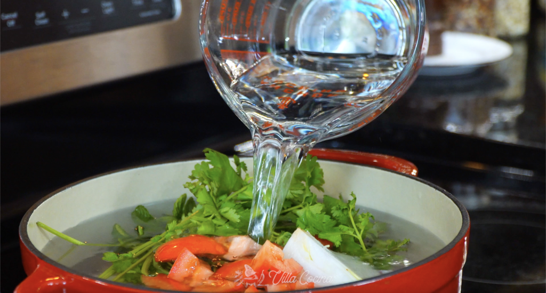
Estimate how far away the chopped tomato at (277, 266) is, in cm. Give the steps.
Endpoints: (256, 254), (294, 282)
True size ≈ 3.3 cm
Apparent size = √((294 − 256)² + (282 − 254)²) = 47 px
Focal length ≈ 1170 px
Depth = focal length × true size ÷ apparent size = 1170 × 3.3 ÷ 47 = 82.1 cm
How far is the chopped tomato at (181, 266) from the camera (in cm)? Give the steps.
Endpoints: (192, 253), (175, 280)
True size ≈ 2.2 cm
Apparent size = √((192 − 175)² + (280 − 253)²) = 32 px
Depth = focal length × true size ÷ apparent size = 1170 × 2.2 ÷ 32 = 80.4 cm
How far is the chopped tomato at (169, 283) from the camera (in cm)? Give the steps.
Endpoints: (141, 280), (192, 287)
True size ≈ 3.5 cm
Apparent size = √((192 − 141)² + (287 − 280)²) = 51 px
Depth = focal length × true size ÷ apparent size = 1170 × 3.5 ÷ 51 = 80.3 cm
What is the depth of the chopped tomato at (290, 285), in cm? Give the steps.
Endpoints: (266, 288), (314, 283)
True size ≈ 3.2 cm
Apparent size = √((314 − 266)² + (288 − 283)²) = 48 px
Depth = focal length × true size ÷ apparent size = 1170 × 3.2 ÷ 48 = 78.0 cm
